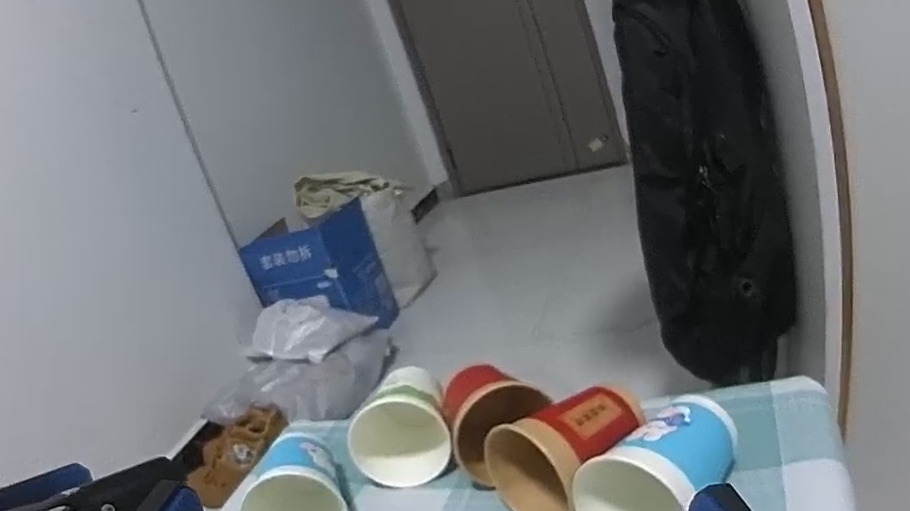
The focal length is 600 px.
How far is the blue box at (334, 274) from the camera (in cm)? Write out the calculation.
Actual span ≈ 35.1 cm
Endpoints: (263, 301), (379, 259)
Span in the image = √((379 - 263)² + (301 - 259)²) = 123 px
Depth = focal length × actual span / span in the image = 600 × 35.1 / 123 = 171.2 cm
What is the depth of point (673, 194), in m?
0.55
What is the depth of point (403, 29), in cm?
260.0
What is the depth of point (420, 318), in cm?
178.0
